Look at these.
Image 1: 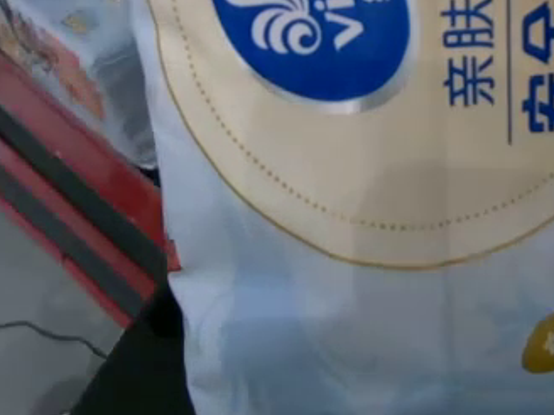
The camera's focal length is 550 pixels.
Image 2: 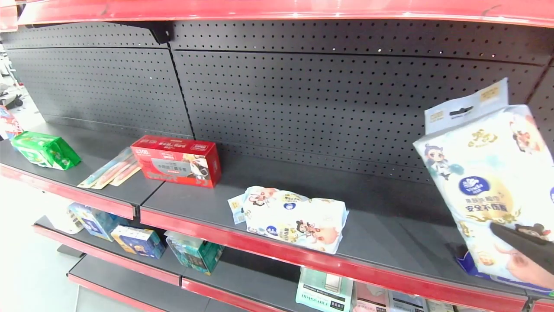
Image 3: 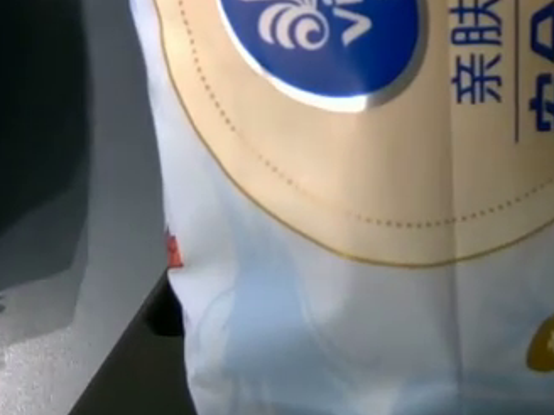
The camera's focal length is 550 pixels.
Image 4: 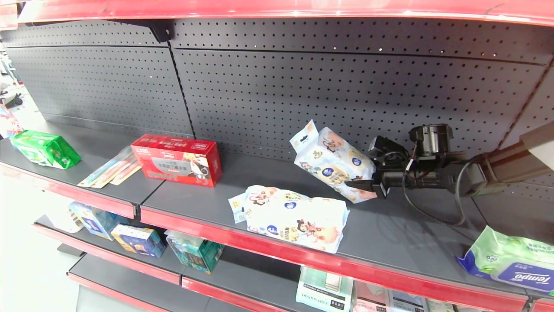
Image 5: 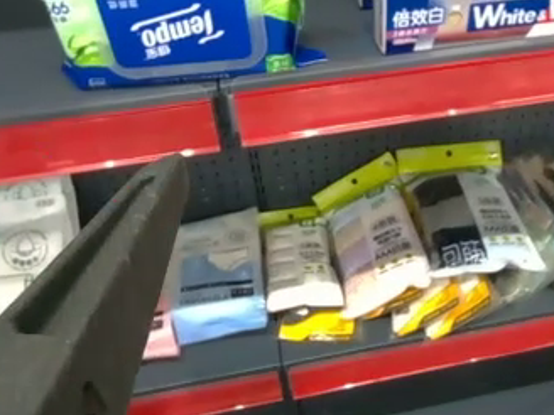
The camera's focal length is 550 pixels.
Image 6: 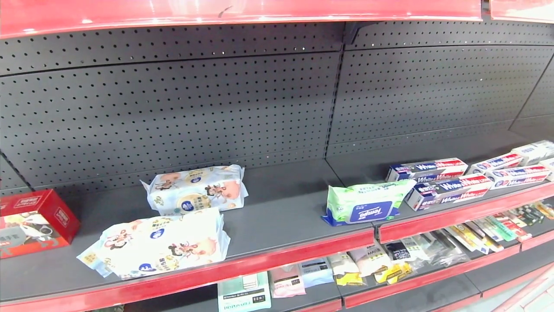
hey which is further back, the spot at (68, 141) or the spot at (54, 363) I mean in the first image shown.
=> The spot at (54, 363).
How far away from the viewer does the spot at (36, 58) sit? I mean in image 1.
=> 13.7 inches.
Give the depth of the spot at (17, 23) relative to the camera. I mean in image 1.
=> 13.2 inches.
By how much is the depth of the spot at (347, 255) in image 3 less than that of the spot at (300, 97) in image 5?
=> 13.4 inches.
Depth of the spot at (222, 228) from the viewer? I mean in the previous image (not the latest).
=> 32.1 inches.
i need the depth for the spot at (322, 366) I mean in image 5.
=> 27.7 inches.
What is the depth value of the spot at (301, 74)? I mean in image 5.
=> 16.2 inches.
